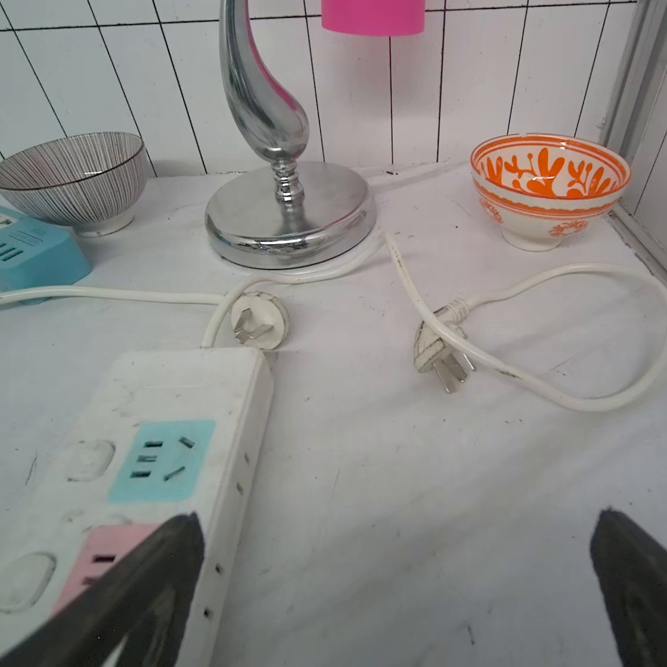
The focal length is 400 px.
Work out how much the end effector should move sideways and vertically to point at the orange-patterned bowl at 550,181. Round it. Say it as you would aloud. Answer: right by thirteen centimetres; up by three centimetres
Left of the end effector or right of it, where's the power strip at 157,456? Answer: left
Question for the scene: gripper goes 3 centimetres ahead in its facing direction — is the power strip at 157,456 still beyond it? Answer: yep
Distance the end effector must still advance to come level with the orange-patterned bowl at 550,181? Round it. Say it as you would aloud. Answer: twenty-nine centimetres
